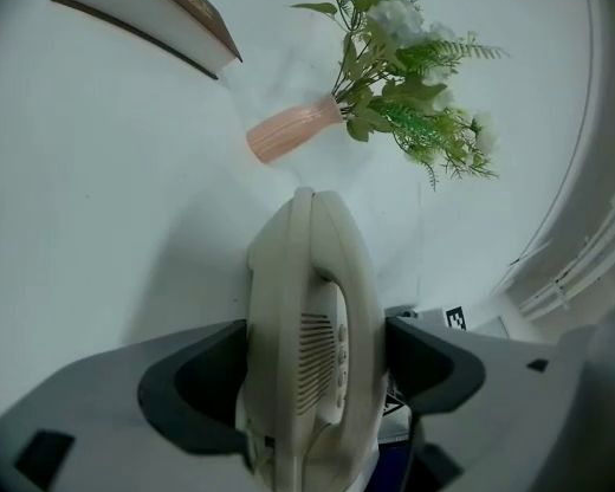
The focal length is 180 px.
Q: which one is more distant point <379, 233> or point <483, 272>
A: point <483, 272>
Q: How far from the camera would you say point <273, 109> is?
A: about 30.7 centimetres
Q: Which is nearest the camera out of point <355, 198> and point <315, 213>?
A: point <315, 213>
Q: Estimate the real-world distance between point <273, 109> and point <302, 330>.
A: about 40.0 centimetres
